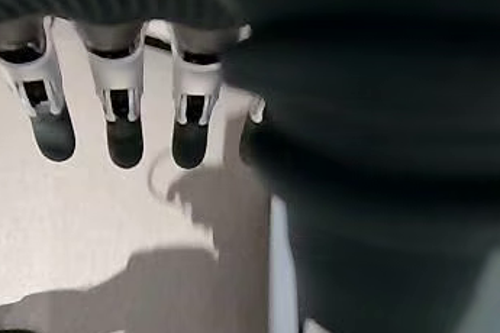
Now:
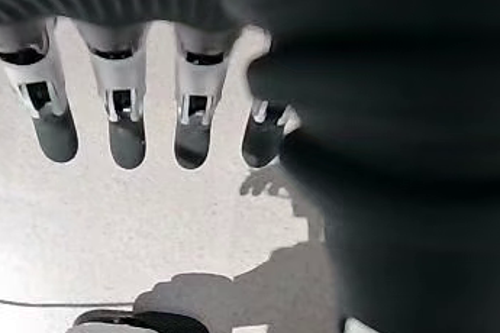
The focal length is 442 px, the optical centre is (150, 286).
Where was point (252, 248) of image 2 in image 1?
[97, 260]
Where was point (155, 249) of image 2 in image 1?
out of view
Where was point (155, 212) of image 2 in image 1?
out of view
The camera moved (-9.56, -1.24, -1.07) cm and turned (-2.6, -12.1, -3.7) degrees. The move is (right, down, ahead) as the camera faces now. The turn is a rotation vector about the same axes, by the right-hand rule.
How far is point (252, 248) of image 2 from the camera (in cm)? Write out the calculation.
Same point in image 1: (97, 260)
Lens distortion: small
Without the rotation = (97, 260) rotated by (2.6, 12.1, 3.7) degrees = (193, 239)
Shift in x = 193 - 252 = -59 px
Pixels from centre = 193 - 150 = 43 px
Depth = (focal length × move right - pixels from centre × move ahead) / shift = (442 × (-9.56) - 43 × (-1.07)) / (-59) = (-4225.52 - (-46.01)) / (-59) = -4179.51 / (-59) = 70.8 cm
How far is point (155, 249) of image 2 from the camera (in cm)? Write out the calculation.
Same point in image 1: out of view, so can't triangulate
Depth by eye ≈ 69.0 cm
